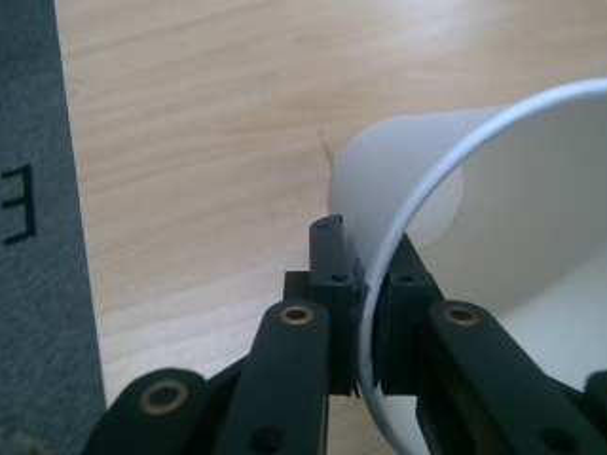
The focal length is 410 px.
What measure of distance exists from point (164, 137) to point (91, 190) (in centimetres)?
5.4

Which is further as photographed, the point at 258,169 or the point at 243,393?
the point at 258,169

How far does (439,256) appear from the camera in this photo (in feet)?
0.64

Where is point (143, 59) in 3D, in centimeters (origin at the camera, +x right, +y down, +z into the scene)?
(-11.4, -11.9, 29.2)

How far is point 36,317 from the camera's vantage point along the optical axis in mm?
884

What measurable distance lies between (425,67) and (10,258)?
1009 mm

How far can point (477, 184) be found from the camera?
0.18 meters

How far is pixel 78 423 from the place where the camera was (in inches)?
31.82

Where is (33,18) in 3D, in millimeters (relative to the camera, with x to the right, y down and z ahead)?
(-783, -608, 1195)

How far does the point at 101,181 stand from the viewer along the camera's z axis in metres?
0.25

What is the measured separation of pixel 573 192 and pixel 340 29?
0.21m

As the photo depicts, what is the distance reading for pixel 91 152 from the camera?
0.26m

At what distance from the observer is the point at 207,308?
0.712ft

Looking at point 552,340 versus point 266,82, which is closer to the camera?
point 552,340

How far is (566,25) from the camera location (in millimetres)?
285

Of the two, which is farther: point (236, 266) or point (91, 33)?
point (91, 33)

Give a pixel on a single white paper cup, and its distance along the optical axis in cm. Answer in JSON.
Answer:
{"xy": [571, 275], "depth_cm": 15.0}

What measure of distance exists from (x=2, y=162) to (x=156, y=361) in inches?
42.42
